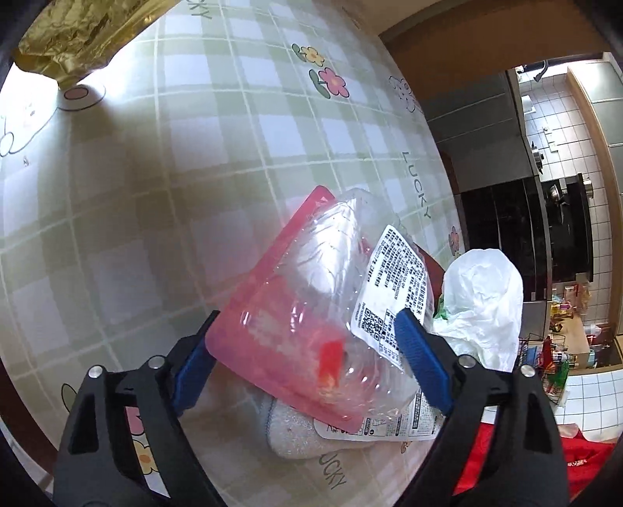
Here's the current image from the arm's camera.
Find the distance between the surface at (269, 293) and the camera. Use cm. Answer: Maybe 11.1 centimeters.
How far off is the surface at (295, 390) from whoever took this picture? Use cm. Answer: Approximately 10.3 centimeters.
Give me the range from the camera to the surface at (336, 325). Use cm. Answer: 11.1 centimeters.
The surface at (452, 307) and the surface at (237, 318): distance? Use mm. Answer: Best guess: 156 millimeters.
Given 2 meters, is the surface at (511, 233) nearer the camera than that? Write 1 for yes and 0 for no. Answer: 1
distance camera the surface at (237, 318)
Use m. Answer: 0.100 meters from the camera.
